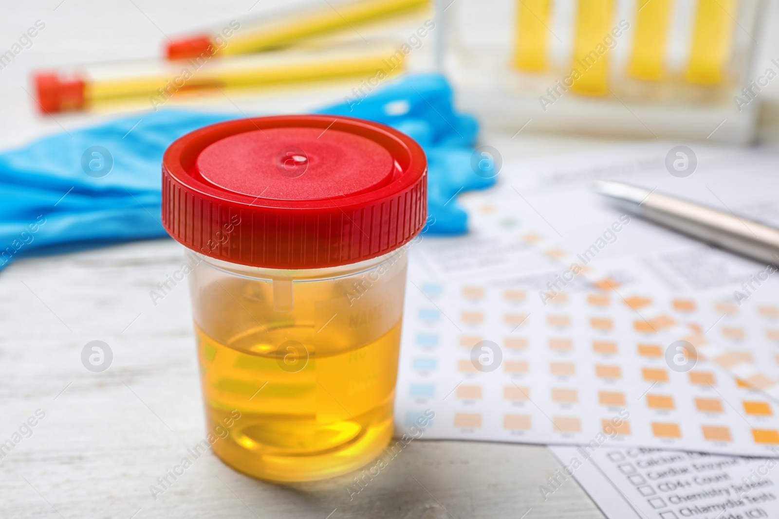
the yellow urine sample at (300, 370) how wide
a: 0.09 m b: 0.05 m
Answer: b
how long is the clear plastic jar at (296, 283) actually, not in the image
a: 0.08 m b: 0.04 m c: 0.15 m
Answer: a
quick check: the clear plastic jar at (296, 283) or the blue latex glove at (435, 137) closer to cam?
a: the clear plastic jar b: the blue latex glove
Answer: a
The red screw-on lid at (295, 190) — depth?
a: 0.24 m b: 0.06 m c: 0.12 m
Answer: a
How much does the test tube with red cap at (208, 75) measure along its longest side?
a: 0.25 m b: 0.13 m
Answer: b
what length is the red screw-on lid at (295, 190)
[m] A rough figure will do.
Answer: 0.05 m
